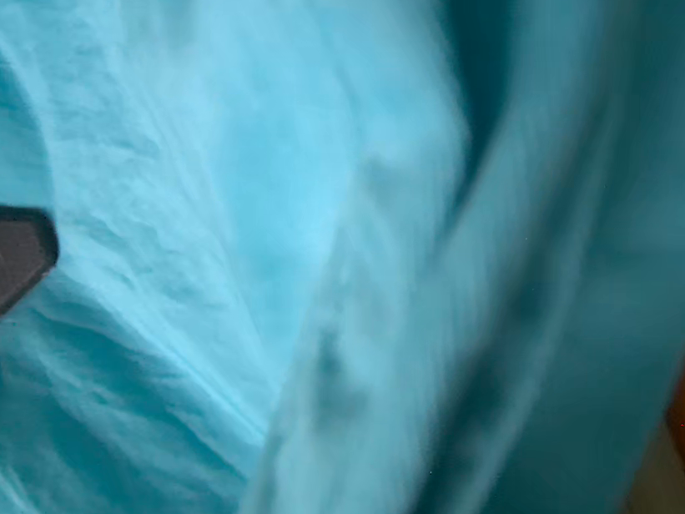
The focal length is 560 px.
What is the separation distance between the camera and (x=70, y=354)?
15.5cm

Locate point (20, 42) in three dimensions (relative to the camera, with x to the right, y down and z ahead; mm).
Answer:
(-86, -54, 146)

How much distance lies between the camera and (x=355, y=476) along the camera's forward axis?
3.17 inches

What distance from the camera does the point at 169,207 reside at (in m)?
0.125

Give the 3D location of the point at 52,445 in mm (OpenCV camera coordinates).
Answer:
(-72, 43, 147)

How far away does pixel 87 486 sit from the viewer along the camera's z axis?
5.46 inches

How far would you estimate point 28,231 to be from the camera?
6.42 inches

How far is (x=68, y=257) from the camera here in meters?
0.159

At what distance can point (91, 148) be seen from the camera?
141 millimetres

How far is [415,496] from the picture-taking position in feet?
0.258

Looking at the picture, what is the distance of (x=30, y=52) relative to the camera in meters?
0.145
